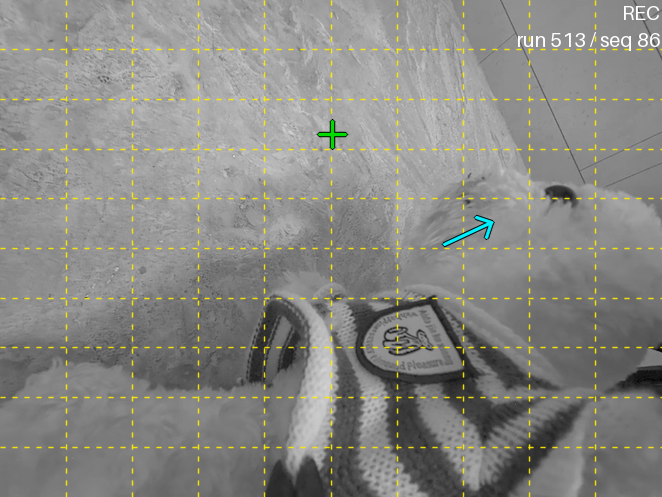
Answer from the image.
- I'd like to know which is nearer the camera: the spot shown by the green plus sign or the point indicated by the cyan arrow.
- the point indicated by the cyan arrow
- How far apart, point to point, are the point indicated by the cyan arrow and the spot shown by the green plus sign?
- 6.6 inches
